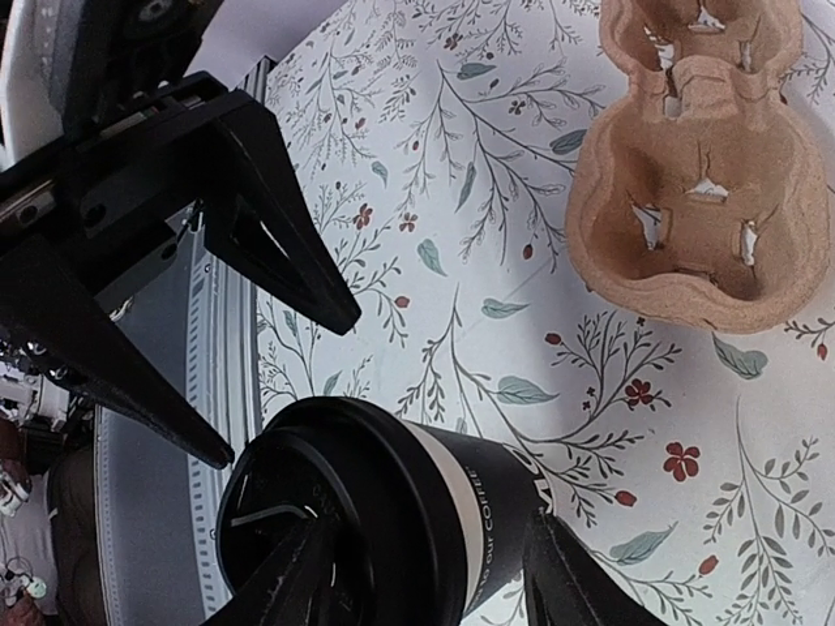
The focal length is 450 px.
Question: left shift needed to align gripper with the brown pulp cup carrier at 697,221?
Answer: Nope

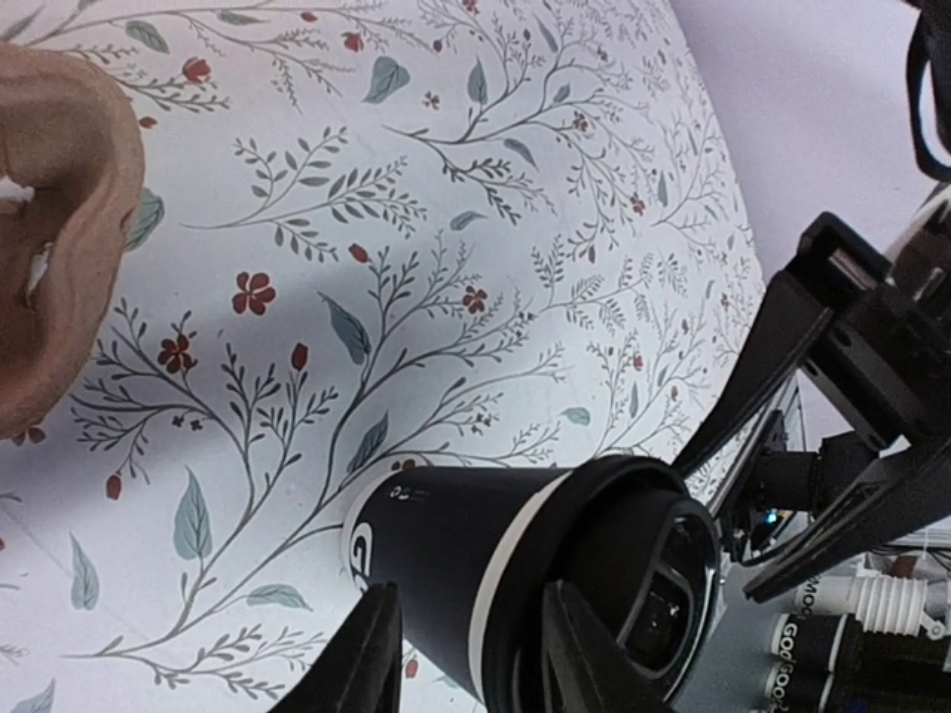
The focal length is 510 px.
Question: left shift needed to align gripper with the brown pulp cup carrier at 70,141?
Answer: Yep

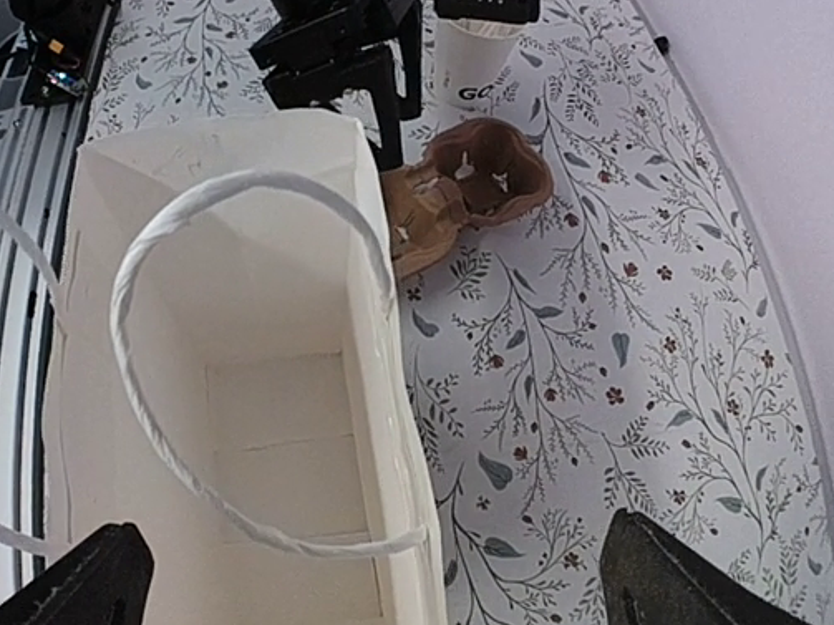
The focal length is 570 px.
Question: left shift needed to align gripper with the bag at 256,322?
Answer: Yep

